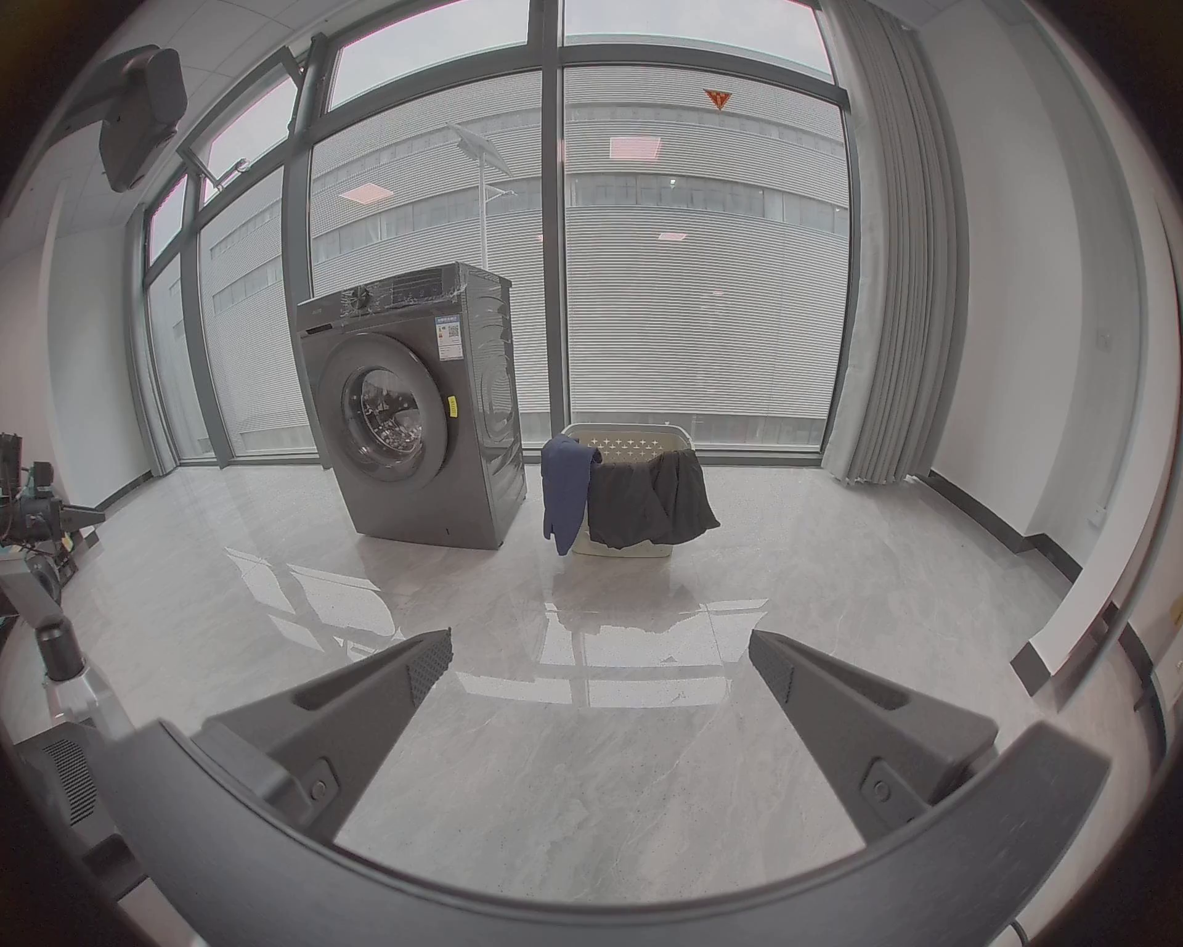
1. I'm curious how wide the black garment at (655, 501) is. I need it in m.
Approximately 0.217 m.
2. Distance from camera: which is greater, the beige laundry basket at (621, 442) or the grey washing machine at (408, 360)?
The beige laundry basket, I'd say.
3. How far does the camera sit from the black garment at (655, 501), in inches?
Estimated at 31.9 in.
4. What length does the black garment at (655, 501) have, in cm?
It comes to about 31.3 cm.
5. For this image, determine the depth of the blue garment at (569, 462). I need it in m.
The depth is 0.797 m.
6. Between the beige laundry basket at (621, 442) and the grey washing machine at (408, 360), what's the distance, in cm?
They're about 67.8 cm apart.
